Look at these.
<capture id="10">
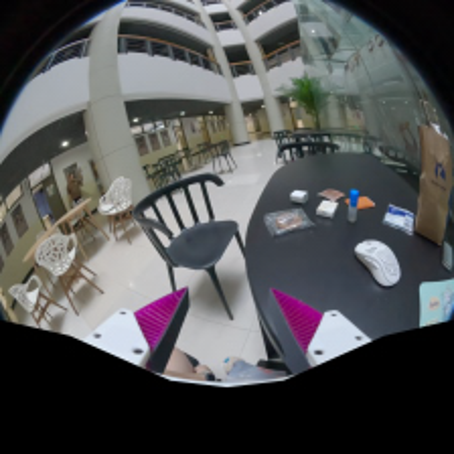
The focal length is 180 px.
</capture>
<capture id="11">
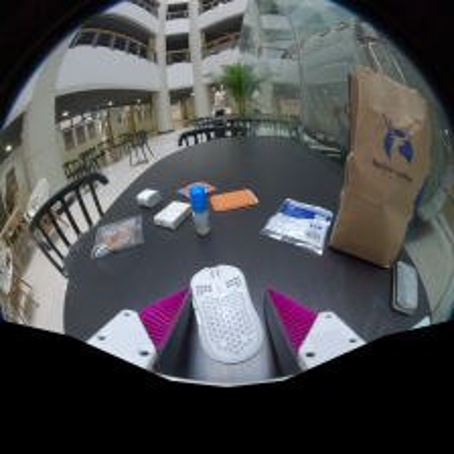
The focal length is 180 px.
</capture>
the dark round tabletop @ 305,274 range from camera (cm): 21.8
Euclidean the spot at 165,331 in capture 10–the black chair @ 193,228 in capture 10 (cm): 110.2
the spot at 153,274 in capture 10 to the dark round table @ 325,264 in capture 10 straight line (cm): 173.8
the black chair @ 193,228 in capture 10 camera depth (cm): 117.4
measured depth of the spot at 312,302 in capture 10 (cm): 23.4
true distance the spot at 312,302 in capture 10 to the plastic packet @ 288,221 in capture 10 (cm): 23.1
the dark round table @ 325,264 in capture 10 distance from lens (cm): 29.1
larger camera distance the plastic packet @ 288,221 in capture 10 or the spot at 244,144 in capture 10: spot at 244,144 in capture 10
